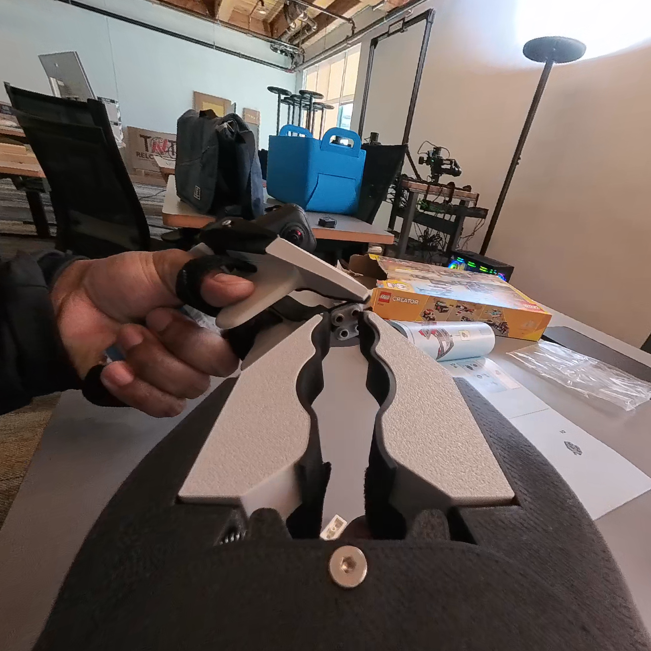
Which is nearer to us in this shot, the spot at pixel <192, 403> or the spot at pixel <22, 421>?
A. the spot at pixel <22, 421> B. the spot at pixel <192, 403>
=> B. the spot at pixel <192, 403>
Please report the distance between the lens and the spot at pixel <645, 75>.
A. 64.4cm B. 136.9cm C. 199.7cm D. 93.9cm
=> C. 199.7cm
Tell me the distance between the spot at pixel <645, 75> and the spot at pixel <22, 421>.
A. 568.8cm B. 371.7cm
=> B. 371.7cm
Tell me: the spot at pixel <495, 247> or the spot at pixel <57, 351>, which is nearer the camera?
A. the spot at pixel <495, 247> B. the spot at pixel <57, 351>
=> B. the spot at pixel <57, 351>
